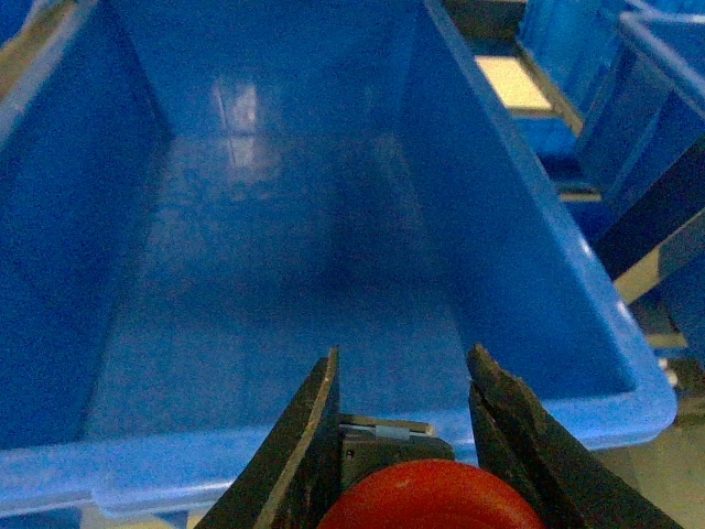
- camera-to-large deep blue bin seen at (221, 470) distance: 0.163m
- range to the red button seen at (425, 501): 0.065m
- pixel (389, 436) distance to camera: 0.093m
- pixel (577, 378) to the red button seen at (425, 501) straight line: 0.204m
- pixel (259, 348) distance to camera: 0.388m
- depth at pixel (545, 486): 0.065m
- camera-to-pixel (210, 405) distance: 0.353m
- range to pixel (577, 378): 0.237m
